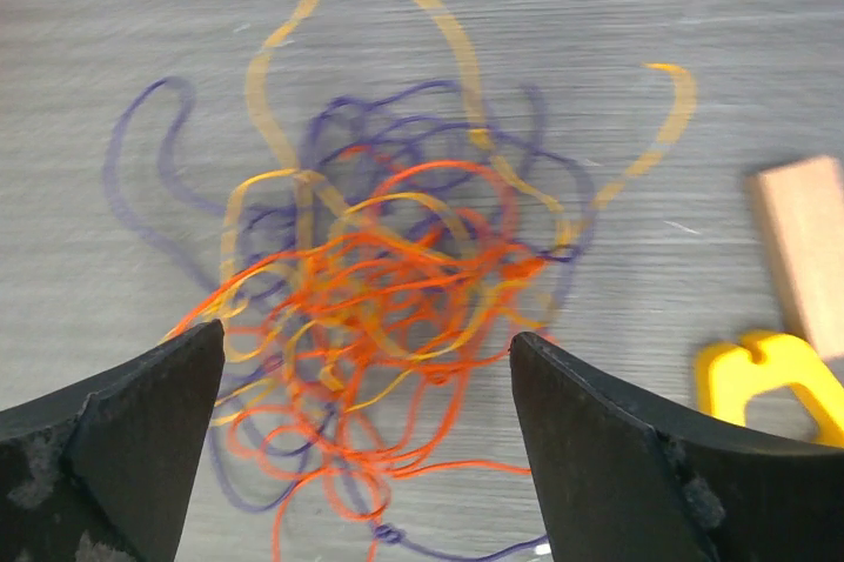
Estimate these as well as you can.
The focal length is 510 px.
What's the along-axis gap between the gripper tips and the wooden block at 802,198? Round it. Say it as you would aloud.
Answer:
Six centimetres.
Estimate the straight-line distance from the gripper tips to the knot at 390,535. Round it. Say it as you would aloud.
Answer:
Thirteen centimetres.
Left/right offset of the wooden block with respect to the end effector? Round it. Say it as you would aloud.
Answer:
Right by seventeen centimetres.
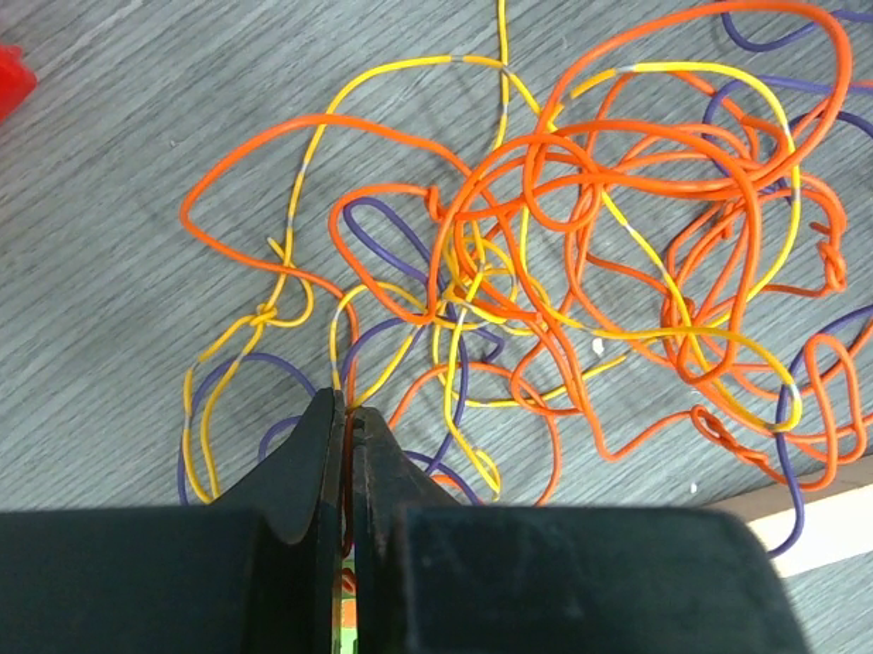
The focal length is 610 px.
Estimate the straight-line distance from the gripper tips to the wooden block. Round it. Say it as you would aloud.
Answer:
Seventeen centimetres.
